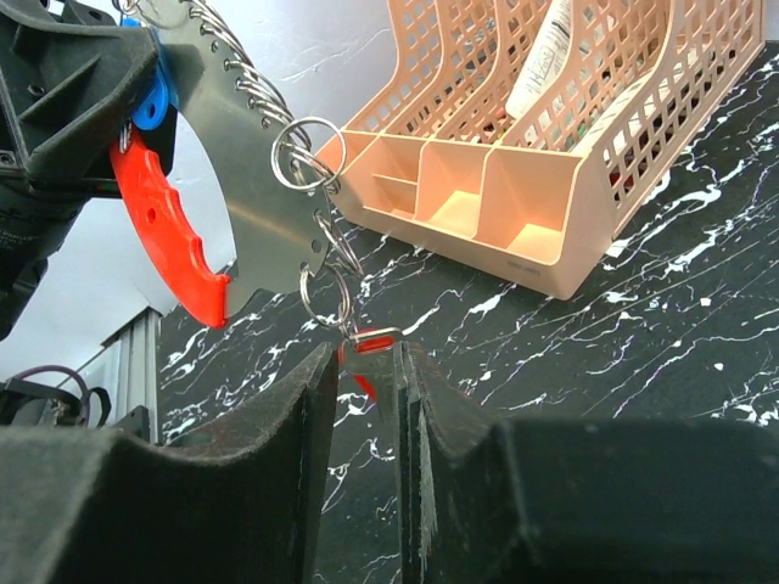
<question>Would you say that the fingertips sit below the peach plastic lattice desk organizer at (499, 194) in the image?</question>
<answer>Yes.</answer>
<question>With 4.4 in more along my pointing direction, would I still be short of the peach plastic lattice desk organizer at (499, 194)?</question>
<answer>yes</answer>
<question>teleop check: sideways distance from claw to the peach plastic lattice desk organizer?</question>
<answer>Roughly 4.1 in right for the peach plastic lattice desk organizer.</answer>
